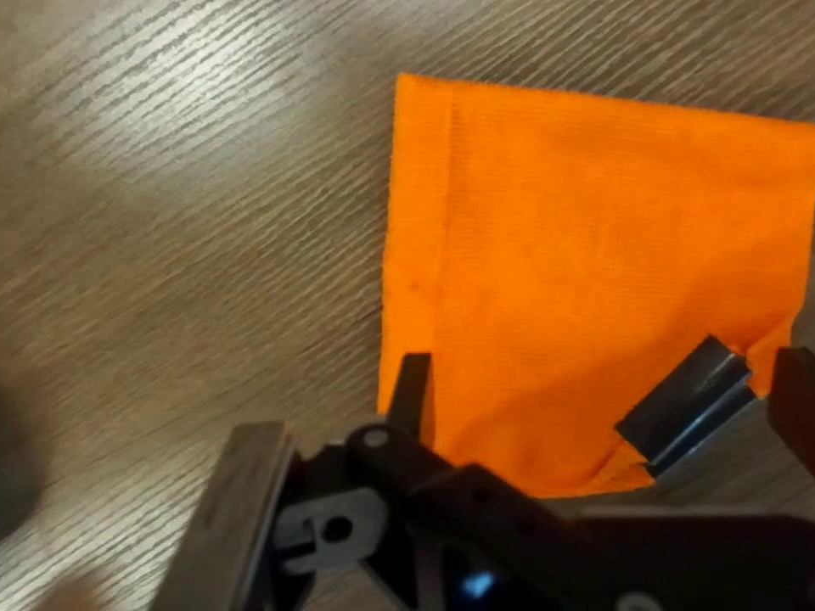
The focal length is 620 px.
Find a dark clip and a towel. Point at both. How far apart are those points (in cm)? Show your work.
Dark clip: pixel (687, 406), depth: about 23.6 cm
Towel: pixel (596, 246), depth: about 23.3 cm
Offset across the image: about 7.0 cm
Depth offset = 23.6 - 23.3 = 0.3 cm
Straight-line distance = sqrt(offset across the image^2 + depth offset^2) = sqrt(7.0^2 + 0.3^2) = 7.0 cm
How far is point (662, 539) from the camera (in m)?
0.091
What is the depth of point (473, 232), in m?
0.228
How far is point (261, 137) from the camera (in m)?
0.223
